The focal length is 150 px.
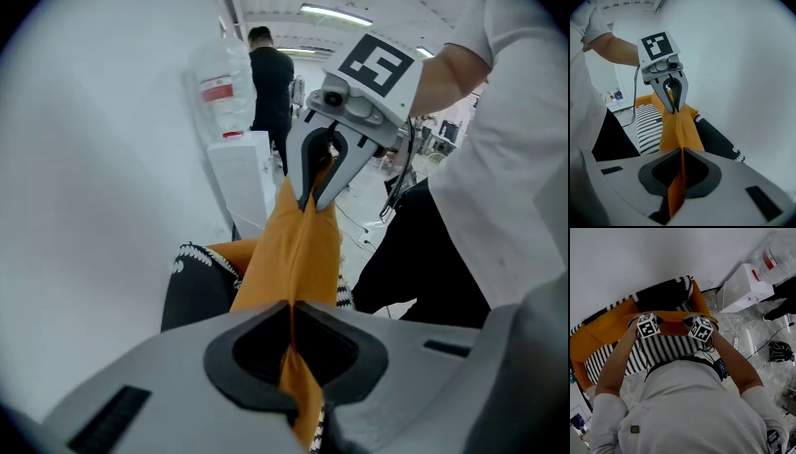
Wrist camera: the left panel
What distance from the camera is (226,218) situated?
1158 millimetres

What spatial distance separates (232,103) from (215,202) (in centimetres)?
61.4

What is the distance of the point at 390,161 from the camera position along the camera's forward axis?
2340 mm

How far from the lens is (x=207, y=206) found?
0.83m

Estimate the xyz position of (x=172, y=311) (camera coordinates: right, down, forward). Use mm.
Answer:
(-340, 258, 353)

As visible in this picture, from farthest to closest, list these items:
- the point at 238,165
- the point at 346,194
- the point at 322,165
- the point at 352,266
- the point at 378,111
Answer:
the point at 346,194 > the point at 352,266 > the point at 238,165 > the point at 322,165 > the point at 378,111

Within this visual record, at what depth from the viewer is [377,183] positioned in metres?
1.94

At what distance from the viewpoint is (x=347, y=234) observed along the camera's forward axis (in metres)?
1.34

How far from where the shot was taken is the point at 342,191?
71.66 inches

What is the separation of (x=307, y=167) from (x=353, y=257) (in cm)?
121.0

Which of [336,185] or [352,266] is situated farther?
[352,266]

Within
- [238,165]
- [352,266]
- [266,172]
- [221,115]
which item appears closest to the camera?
[221,115]

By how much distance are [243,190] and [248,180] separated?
0.292 feet

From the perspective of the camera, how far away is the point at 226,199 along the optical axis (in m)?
0.95

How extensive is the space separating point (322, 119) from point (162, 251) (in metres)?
0.57

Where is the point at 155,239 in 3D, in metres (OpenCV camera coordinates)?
(-0.414, 0.039, 0.386)

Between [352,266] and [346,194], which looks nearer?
[352,266]

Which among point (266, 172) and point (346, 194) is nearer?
point (266, 172)

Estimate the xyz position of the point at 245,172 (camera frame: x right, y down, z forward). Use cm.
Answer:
(-21.8, -30.9, 79.3)

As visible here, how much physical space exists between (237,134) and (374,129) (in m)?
0.77

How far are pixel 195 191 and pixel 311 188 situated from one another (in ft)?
2.44

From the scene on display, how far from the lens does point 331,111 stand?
0.423 ft

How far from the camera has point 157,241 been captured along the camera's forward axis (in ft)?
1.31
